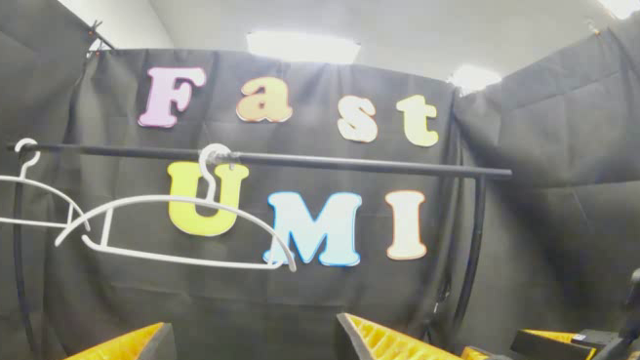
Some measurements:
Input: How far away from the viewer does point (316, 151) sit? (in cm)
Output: I'd estimate 98.9 cm.
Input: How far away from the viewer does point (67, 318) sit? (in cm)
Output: I'd estimate 71.4 cm.
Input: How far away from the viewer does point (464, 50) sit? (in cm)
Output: I'd estimate 240.0 cm.
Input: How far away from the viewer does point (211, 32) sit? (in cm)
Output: I'd estimate 241.1 cm.
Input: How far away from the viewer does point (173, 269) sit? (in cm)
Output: I'd estimate 82.1 cm.
